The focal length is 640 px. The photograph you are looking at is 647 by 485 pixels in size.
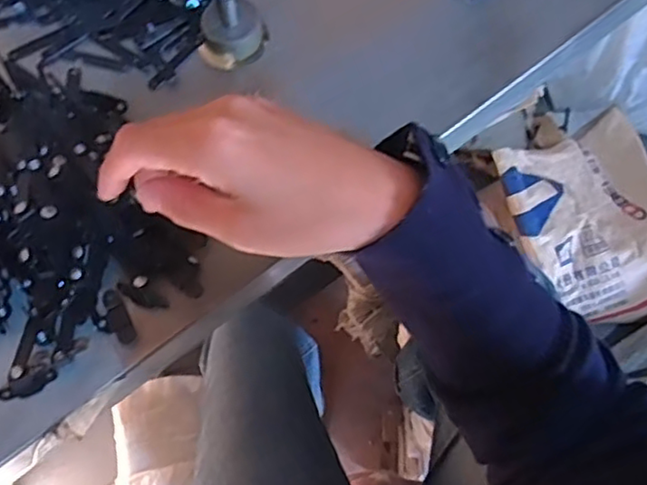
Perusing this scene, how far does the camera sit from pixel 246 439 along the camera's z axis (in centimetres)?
59.6

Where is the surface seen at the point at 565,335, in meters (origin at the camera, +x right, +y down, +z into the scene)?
(0.119, 0.048, 0.321)

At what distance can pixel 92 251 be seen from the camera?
0.363 meters

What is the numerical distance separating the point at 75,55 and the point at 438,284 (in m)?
0.314

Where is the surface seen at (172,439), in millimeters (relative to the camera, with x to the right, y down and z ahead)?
(-240, 315, 966)

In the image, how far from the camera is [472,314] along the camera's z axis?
11.70 inches

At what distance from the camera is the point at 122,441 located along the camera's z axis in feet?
3.309

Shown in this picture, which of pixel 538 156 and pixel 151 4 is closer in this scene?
pixel 151 4

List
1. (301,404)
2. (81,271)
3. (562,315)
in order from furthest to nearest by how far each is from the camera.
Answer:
(301,404)
(81,271)
(562,315)

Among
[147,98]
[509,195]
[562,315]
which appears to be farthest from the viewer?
[509,195]

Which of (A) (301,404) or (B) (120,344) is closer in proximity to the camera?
(B) (120,344)

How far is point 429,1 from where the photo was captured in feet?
1.536

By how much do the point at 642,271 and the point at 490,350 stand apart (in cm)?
101.5

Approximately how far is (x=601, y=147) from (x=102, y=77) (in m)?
1.129

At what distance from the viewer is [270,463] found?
23.12 inches

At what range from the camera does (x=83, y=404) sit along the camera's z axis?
1.158 feet

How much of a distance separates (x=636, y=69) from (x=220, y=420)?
1117 mm

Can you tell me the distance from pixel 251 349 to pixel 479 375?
364 millimetres

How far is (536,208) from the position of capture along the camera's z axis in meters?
1.135

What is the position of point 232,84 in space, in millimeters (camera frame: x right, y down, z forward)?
(-65, -108, 455)

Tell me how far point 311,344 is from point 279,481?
0.780 feet

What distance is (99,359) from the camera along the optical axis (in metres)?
0.361

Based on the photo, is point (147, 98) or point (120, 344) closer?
point (120, 344)
